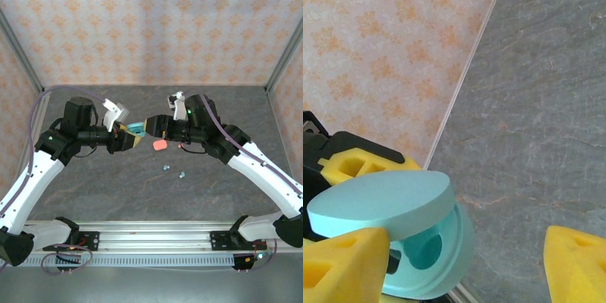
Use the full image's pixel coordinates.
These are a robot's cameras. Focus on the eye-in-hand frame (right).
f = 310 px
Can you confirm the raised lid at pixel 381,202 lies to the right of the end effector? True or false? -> false
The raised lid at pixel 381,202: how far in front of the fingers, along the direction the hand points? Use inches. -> The raised lid at pixel 381,202 is 0.6 in ahead.
